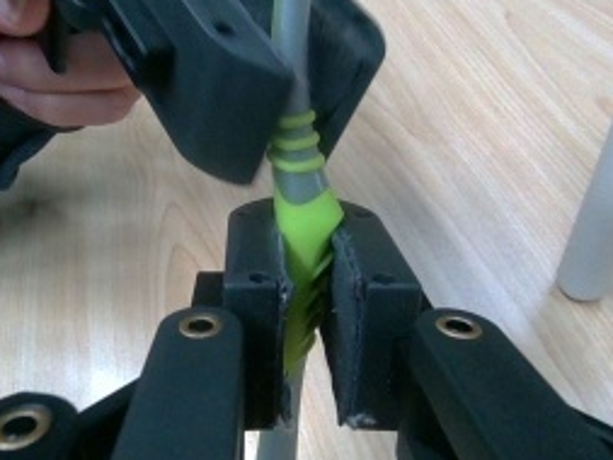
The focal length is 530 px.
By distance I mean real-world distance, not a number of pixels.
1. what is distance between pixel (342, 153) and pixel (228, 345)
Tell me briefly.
About 220mm, straight-line.
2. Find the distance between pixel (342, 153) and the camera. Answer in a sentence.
The depth is 278mm.
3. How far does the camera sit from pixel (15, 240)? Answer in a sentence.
It's 265mm away.
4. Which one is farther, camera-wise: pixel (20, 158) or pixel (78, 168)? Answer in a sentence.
Pixel (78, 168) is more distant.
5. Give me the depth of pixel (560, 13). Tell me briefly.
Estimated at 329mm.
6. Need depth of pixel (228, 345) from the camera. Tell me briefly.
Close to 66mm.
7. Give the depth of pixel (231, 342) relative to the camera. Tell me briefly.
67mm from the camera.
